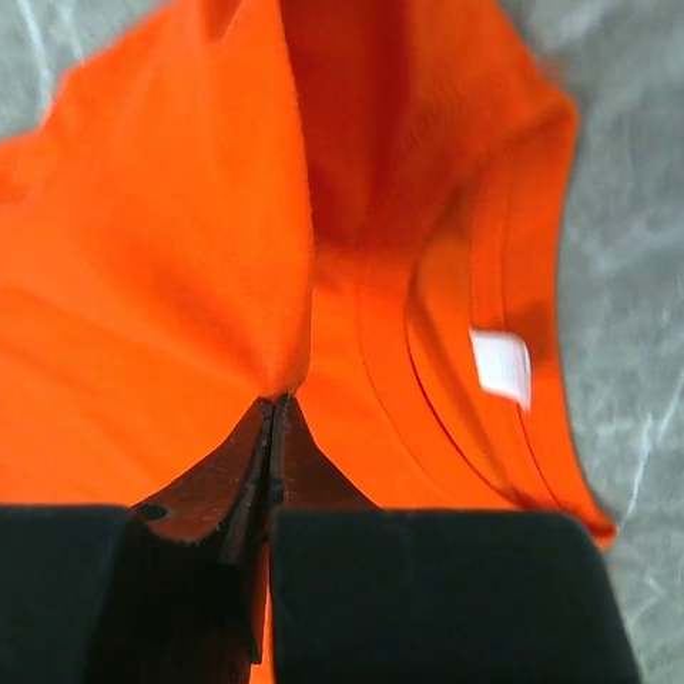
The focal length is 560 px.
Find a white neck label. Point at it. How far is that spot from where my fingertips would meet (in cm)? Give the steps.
Where the fingertips would meet: at (276, 409), depth ≈ 14.9 cm
White neck label: at (502, 365), depth ≈ 22.0 cm
Ahead = object depth - fingertip depth = 22.0 - 14.9 = 7.1 cm
Right of the fingertips ≈ 8.6 cm
Down from the fingertips ≈ -0.8 cm
Total distance = √(ahead² + right² + down²) = √(7.1² + 8.6² + (-0.8)²) = 11.2 cm
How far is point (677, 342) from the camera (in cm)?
20.0
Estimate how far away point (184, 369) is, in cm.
28.5
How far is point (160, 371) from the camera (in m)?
0.293
